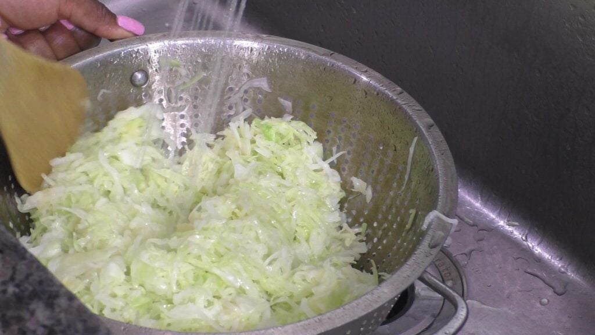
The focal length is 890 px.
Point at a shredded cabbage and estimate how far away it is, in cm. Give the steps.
Pixel: (198, 227)
Edge pixels: (20, 209), (365, 245)
Size in pixels = √((365 - 20)² + (245 - 209)²) = 347 px
Physical size ≈ 21.4 cm
Depth = focal length × physical size / size in pixels = 890 × 21.4 / 347 = 54.9 cm
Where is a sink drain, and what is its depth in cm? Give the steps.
Pixel: (425, 302)
Edge pixels: (394, 334), (460, 266)
Size in pixels = √((460 - 394)² + (334 - 266)²) = 95 px
Physical size ≈ 6.3 cm
Depth = focal length × physical size / size in pixels = 890 × 6.3 / 95 = 59.0 cm
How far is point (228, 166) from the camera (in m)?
0.589
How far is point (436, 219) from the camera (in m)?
0.494
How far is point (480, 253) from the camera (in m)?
0.638
